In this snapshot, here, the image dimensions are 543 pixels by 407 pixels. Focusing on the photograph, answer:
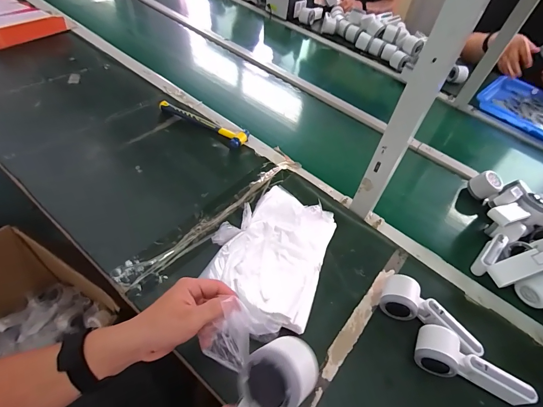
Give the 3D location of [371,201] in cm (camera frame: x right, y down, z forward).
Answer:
(19.6, -0.3, 59.4)

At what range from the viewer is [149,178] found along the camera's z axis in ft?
2.21

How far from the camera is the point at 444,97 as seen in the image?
40.66 inches

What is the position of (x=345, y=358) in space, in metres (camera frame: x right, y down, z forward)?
(0.113, 0.237, 0.465)

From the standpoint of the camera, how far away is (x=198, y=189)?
652 millimetres

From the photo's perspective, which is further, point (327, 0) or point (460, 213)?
point (327, 0)

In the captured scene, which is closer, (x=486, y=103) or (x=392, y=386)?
(x=392, y=386)

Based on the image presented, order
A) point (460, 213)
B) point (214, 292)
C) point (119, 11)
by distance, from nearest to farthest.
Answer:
point (214, 292) → point (460, 213) → point (119, 11)

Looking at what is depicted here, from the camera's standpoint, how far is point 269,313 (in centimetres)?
45.2

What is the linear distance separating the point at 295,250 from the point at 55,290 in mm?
985

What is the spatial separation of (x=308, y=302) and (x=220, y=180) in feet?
1.07

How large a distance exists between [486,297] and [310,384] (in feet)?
1.47

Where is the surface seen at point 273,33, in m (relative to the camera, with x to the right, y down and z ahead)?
(0.011, -0.758, 1.375)

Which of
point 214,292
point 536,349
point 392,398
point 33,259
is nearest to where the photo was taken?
point 214,292

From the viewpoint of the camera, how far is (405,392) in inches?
17.57

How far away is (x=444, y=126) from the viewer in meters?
1.08

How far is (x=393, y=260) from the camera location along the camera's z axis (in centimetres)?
58.2

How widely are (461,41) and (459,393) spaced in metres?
0.50

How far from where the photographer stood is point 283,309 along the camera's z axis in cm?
45.6

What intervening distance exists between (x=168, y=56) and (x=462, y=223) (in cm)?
135.4

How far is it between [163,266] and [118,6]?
138.0 centimetres

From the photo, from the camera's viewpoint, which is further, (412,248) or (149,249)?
(412,248)

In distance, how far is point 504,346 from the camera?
496mm
